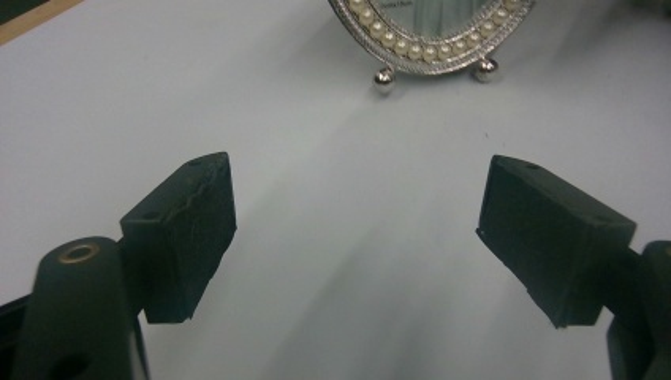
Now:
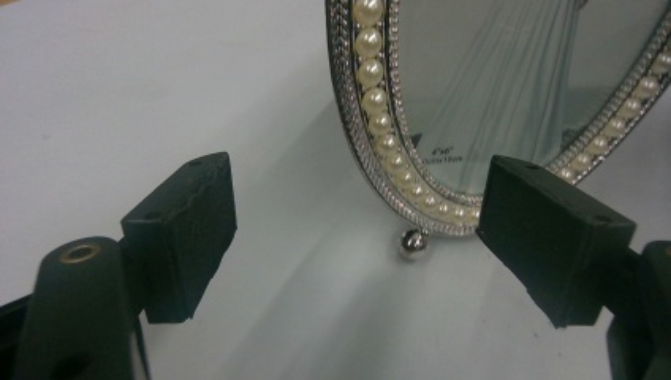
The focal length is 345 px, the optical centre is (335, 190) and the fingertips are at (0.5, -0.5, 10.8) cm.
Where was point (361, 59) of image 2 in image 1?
out of view
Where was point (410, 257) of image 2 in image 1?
[384, 90]
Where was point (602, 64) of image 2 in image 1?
out of view
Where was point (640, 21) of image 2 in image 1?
out of view
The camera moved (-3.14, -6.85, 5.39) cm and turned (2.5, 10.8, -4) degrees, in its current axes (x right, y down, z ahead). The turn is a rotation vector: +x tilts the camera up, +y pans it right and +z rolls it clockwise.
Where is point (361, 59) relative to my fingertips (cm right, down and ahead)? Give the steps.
Same point in image 1: out of view, so can't triangulate
Depth ≈ 9.0 cm
Right of the camera = (x − centre x) × depth / focal length = (361 − 335) × 9.0 / 345 = 0.7 cm
Down from the camera = (y − centre y) × depth / focal length = (59 − 190) × 9.0 / 345 = -3.4 cm
Offset = (right, down, depth) − fingertips = (0.7, -3.4, 9.0) − (0.5, -0.5, 10.8) = (0.2, -2.9, -1.8) cm
Is that point where the fingertips would close? no
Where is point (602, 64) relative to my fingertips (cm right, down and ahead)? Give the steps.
Same point in image 1: out of view, so can't triangulate
Depth ≈ 12.7 cm
Right of the camera = (x − centre x) × depth / focal length = (602 − 335) × 12.7 / 345 = 9.8 cm
Down from the camera = (y − centre y) × depth / focal length = (64 − 190) × 12.7 / 345 = -4.6 cm
Offset = (right, down, depth) − fingertips = (9.8, -4.6, 12.7) − (0.5, -0.5, 10.8) = (9.3, -4.1, 1.9) cm
Is that point where the fingertips would close? no
